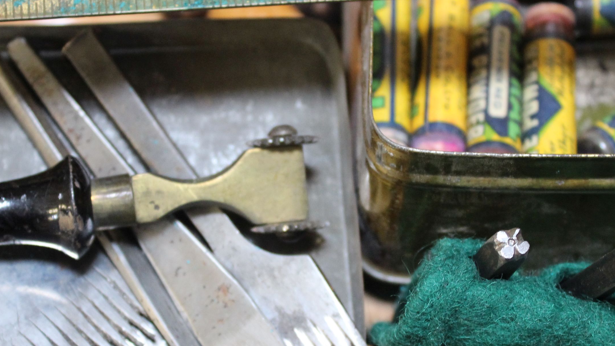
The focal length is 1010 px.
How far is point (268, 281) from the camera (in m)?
0.268
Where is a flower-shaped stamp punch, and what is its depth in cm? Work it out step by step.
Position in the image: (501, 254)
Endpoints: (478, 274), (522, 236)
Size in the image = sqrt((522 - 478)^2 + (274 - 236)^2) = 58 px
Real size ≈ 1.3 cm
Depth = focal length * real size / size in the image = 1010 * 1.3 / 58 = 22.6 cm
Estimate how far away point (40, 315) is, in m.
0.267
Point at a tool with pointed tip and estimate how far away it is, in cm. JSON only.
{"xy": [189, 269], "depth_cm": 26.6}
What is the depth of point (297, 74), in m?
0.304
